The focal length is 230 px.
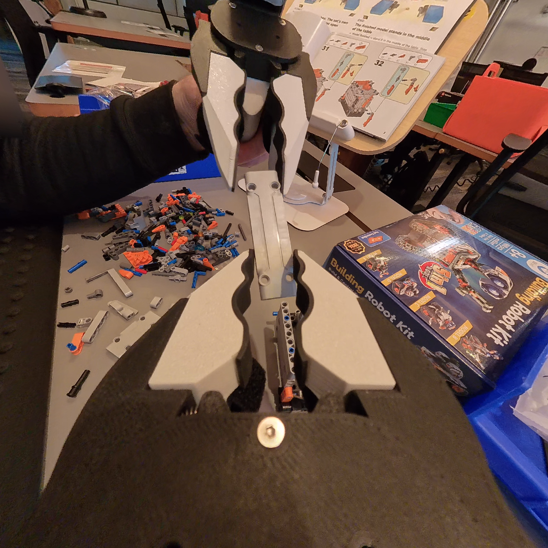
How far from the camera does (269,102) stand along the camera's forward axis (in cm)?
17.9

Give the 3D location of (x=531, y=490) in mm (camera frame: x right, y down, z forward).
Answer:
(200, 168, 179)

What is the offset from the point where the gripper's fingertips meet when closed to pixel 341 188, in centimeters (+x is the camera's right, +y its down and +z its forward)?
(17.2, -20.5, 43.7)

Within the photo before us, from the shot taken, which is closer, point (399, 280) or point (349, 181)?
point (399, 280)

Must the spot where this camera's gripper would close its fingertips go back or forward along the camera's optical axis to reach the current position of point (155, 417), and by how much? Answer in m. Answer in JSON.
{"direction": "back", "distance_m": 0.097}

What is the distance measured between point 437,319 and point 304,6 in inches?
21.78

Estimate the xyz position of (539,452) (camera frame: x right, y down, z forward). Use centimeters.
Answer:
(27.2, 18.3, 23.6)

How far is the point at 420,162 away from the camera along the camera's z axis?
74.54 inches

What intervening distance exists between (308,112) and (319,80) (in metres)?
0.27

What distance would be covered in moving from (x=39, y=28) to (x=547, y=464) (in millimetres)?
2557

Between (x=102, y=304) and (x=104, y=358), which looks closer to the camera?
(x=104, y=358)

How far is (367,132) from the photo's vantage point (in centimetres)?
32.7

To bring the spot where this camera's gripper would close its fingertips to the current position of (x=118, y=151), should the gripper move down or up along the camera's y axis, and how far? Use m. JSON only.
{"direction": "up", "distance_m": 0.135}

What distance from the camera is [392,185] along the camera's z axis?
2.11 m

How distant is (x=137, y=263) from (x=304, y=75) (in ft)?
0.96

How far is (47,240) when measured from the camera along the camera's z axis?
1.040 ft

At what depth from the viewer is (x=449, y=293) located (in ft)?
0.95

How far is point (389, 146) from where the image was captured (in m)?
0.32

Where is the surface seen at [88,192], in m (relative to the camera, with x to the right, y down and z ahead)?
(-0.248, -0.109, 0.307)

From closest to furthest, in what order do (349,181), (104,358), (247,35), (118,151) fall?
1. (247,35)
2. (104,358)
3. (118,151)
4. (349,181)

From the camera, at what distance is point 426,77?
30.7 centimetres

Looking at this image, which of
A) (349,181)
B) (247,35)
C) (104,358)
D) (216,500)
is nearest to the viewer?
(216,500)

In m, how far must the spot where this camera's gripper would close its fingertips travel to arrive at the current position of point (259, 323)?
0.16

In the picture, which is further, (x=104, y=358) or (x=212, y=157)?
(x=212, y=157)

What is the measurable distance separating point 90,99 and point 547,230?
1.55 meters

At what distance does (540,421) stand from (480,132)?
5.253 feet

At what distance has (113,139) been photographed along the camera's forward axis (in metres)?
0.27
